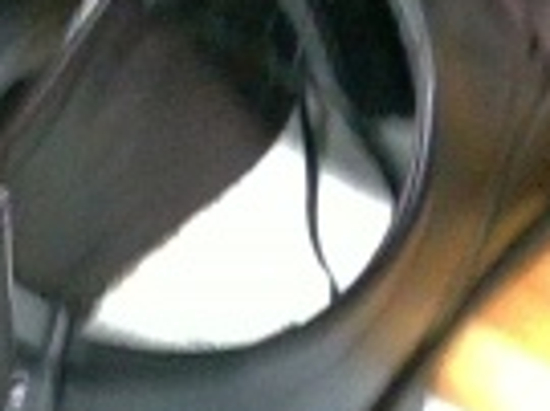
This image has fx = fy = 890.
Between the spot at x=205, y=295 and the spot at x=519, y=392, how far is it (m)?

about 0.083 m

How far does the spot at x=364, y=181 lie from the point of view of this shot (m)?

about 0.262 m

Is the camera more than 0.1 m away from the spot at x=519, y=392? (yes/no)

yes

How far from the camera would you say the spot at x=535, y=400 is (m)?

about 0.218 m

